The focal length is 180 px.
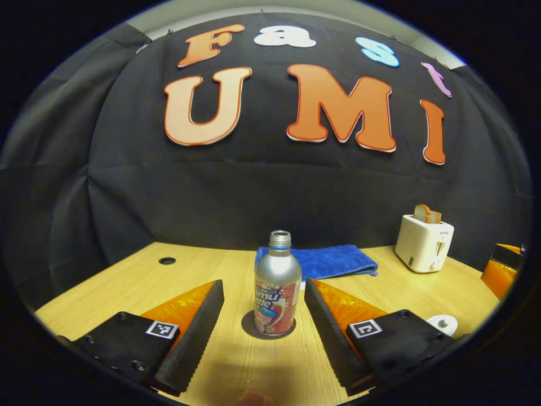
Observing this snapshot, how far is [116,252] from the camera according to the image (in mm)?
510

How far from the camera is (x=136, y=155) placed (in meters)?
0.461

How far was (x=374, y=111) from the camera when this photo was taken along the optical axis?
1.461 ft

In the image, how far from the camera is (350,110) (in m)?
0.446

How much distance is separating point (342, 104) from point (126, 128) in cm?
73.5

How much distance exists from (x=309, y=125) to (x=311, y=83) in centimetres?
17.2

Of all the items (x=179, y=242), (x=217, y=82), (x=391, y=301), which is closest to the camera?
(x=391, y=301)

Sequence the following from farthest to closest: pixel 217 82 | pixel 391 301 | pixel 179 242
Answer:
pixel 179 242
pixel 217 82
pixel 391 301

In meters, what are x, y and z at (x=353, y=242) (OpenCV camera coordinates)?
(0.288, 0.153, 0.561)

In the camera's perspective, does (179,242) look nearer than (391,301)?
No

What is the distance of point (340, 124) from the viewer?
0.458 metres

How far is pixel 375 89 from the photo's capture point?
426 mm

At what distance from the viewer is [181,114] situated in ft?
1.439

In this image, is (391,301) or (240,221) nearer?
(391,301)

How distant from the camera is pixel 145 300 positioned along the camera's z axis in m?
0.231

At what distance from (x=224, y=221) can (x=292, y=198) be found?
0.215 m

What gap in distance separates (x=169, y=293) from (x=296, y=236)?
1.292 ft

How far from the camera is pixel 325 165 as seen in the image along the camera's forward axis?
0.498 meters

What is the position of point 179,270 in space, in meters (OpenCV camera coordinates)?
(-0.225, 0.191, 0.379)

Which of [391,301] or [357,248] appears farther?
[357,248]

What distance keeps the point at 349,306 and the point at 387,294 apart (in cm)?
32.4

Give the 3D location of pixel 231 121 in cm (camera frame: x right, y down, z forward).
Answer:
(-10.6, -26.2, 45.3)

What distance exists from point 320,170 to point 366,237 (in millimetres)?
312
